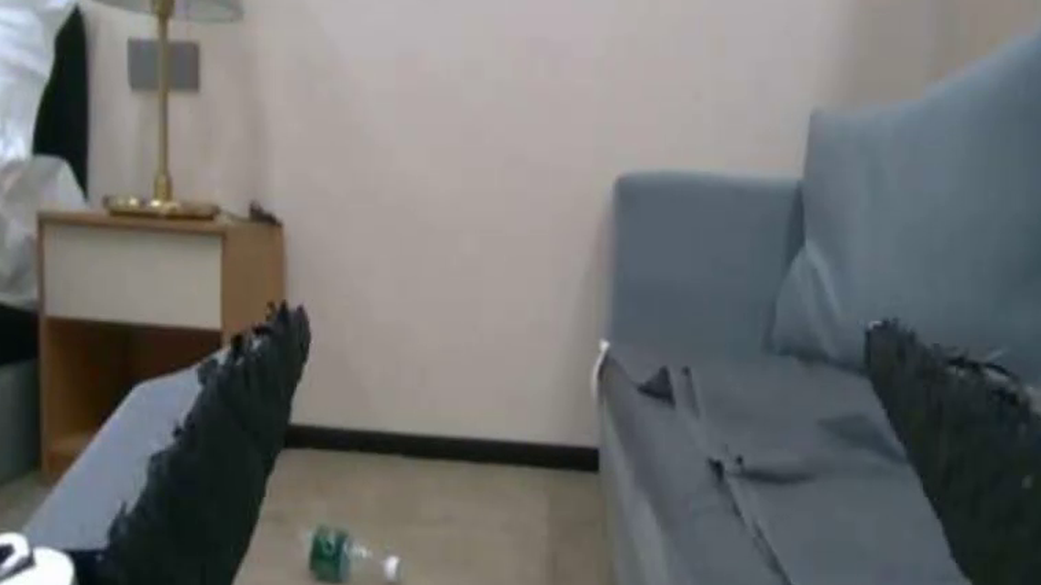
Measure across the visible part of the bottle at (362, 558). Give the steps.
Real span: about 16.2 cm
Endpoints: (305, 552), (399, 562)
Span in the image = sqrt((399 - 305)^2 + (562 - 552)^2) = 95 px
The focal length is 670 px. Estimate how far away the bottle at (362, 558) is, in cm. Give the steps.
Distance = focal length * real span / span in the image = 670 * 16.2 / 95 = 114.3 cm
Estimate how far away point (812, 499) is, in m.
0.618
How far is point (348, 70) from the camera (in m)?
1.682
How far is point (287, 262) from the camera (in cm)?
173.0
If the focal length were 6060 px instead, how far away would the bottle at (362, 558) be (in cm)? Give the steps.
Distance = focal length * real span / span in the image = 6060 * 16.2 / 95 = 1033.4 cm
